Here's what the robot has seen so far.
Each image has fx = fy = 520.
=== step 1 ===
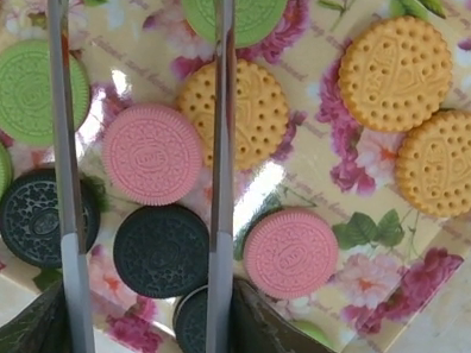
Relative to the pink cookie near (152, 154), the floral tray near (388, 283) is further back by 49 mm.
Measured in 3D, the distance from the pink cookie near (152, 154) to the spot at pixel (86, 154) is 33 mm.
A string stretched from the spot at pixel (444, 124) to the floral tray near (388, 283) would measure 83 mm.
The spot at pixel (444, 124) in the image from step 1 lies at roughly 242 mm from the camera.
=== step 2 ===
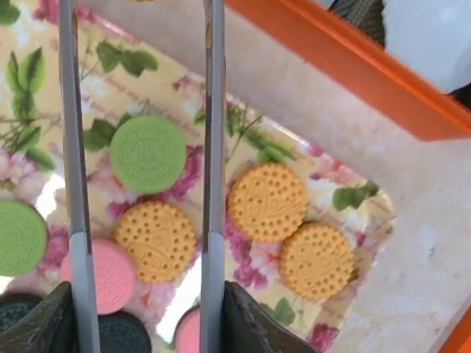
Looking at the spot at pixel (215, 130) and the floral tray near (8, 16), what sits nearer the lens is the spot at pixel (215, 130).
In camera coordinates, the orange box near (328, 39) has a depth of 292 mm.
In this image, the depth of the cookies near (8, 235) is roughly 274 mm.
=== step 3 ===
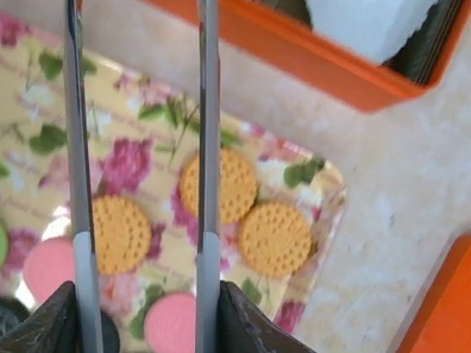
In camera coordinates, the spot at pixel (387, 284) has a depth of 366 mm.
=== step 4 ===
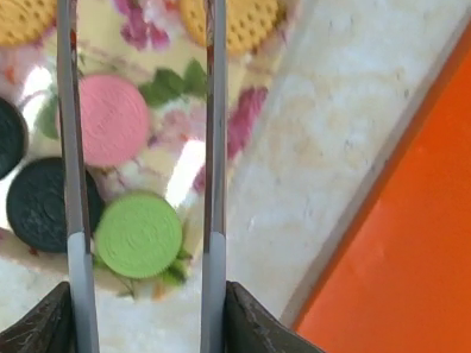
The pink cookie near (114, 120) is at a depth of 247 mm.
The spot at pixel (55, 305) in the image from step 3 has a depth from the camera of 112 mm.
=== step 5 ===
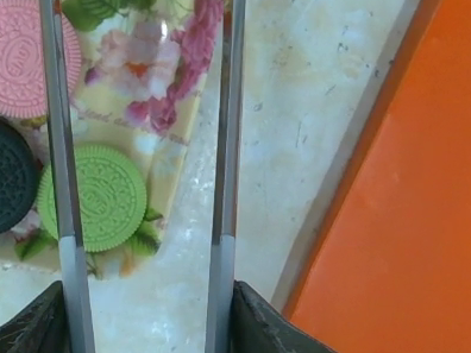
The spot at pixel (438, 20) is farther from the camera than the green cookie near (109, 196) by 35 mm.
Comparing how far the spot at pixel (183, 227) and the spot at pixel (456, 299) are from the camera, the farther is the spot at pixel (456, 299).
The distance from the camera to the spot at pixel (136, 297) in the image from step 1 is 248 mm.
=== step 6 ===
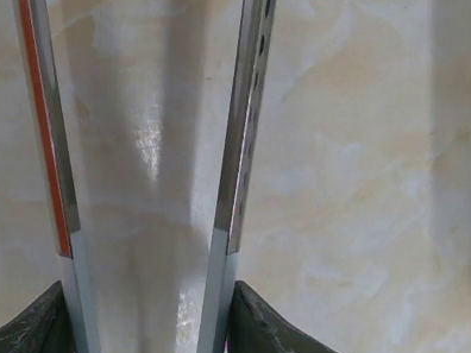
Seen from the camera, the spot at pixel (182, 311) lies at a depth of 161 mm.
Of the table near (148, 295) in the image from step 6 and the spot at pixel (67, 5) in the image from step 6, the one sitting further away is the table near (148, 295) in the image from step 6.
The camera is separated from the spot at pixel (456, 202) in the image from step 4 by 310 mm.
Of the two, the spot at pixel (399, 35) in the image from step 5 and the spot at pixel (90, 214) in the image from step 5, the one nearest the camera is the spot at pixel (90, 214) in the image from step 5.
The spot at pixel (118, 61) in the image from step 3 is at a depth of 327 mm.
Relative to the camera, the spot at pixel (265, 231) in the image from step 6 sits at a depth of 166 mm.
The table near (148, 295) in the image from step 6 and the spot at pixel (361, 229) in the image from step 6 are 75 mm apart.
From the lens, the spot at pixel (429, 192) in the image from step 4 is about 305 mm away.
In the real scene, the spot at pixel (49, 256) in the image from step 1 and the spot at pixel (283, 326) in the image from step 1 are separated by 150 mm, point to point.
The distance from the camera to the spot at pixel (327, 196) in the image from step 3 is 350 mm.
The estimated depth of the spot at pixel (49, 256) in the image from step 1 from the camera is 224 mm.
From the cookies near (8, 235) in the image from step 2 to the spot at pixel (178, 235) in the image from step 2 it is 96 mm.
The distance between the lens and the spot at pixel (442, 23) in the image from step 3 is 335 mm.
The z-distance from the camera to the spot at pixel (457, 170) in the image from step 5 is 258 mm.
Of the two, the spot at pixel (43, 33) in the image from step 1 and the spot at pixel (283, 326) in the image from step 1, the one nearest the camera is the spot at pixel (283, 326) in the image from step 1.
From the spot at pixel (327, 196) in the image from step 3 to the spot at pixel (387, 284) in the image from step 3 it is 77 mm.
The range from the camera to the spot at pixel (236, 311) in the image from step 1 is 127 mm.
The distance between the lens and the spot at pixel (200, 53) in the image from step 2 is 316 mm.
